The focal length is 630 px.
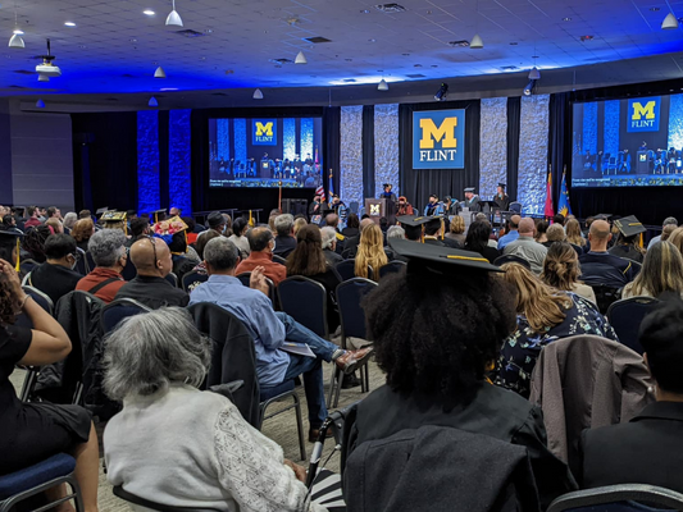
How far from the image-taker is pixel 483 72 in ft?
50.6

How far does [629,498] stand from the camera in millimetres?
1129

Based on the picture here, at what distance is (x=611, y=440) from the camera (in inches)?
55.9

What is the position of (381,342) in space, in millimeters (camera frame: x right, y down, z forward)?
(87, 189, 1380)

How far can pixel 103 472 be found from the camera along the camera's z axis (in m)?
3.45

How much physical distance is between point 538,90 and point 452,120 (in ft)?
7.74

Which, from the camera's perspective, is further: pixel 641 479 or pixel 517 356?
pixel 517 356

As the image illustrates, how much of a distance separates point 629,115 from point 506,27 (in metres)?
4.55

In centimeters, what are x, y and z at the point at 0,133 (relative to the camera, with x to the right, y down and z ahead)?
(-1077, -387, 2029)

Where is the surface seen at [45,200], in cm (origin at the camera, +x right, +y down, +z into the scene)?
(-970, -183, 2101)

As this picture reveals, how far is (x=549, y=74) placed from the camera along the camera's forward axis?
15.2 metres

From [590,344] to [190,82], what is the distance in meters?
16.4

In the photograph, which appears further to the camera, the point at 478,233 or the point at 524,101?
the point at 524,101

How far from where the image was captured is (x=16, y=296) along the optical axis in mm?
2231

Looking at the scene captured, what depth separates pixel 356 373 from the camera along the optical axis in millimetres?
5112

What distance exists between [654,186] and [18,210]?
49.6ft

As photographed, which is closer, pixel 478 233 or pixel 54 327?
pixel 54 327

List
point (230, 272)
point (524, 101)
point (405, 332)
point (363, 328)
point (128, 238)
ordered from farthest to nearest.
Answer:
point (524, 101) > point (128, 238) > point (363, 328) > point (230, 272) > point (405, 332)

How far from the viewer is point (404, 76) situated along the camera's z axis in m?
16.0

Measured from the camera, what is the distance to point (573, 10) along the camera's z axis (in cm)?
977

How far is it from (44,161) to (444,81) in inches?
520

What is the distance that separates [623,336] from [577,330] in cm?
102

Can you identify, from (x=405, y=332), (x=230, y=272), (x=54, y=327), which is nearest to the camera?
(x=405, y=332)
